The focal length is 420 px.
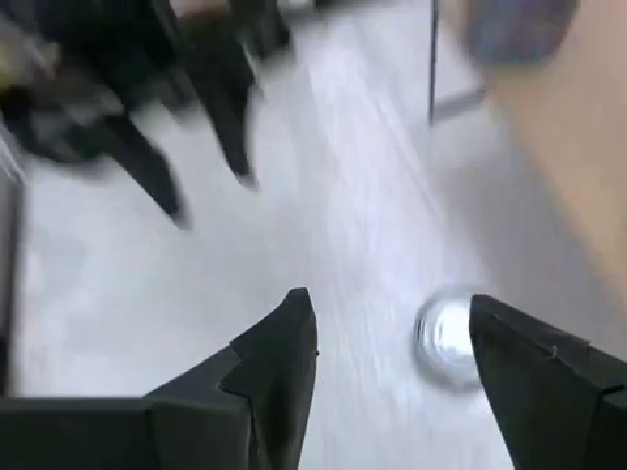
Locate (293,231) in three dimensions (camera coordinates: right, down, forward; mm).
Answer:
(-21, -4, 492)

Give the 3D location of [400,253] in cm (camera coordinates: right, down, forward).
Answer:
(9.3, 2.0, 44.5)

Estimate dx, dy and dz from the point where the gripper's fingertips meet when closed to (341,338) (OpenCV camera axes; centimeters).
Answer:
(0.7, 8.4, 31.3)

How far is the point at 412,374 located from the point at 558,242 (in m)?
0.200

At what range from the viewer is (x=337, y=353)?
414 mm

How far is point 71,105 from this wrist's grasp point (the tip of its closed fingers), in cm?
24.7

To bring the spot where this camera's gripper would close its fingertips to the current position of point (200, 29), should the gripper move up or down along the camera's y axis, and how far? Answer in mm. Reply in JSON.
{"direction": "up", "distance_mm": 144}

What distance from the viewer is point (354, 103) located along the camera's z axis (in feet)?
1.834

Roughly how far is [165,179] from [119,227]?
0.278 metres

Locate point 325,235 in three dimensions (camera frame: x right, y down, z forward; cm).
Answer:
(1.5, 0.1, 47.8)

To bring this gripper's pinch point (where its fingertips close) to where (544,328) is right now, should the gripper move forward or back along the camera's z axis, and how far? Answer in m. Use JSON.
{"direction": "back", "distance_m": 0.028}

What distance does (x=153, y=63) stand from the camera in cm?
27.3

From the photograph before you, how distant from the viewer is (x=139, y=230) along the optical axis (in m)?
0.548

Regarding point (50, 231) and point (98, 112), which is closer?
point (98, 112)

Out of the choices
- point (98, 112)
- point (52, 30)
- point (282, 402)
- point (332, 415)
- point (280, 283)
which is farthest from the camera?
point (280, 283)

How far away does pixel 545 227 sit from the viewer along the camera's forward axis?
1.368 feet

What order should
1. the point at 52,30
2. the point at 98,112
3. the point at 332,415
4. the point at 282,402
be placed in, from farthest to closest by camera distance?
the point at 332,415 > the point at 98,112 > the point at 52,30 > the point at 282,402

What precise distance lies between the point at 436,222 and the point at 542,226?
10.9 cm

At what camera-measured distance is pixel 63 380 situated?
1.568ft

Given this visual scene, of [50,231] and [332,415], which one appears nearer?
[332,415]

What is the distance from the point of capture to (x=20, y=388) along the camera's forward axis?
1.598ft

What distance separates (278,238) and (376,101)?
0.225m

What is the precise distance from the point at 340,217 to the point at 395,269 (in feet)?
0.297

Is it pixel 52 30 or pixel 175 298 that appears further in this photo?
pixel 175 298

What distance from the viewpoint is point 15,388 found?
489 millimetres

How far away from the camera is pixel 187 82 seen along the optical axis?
0.278 meters

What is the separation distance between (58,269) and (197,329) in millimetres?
216
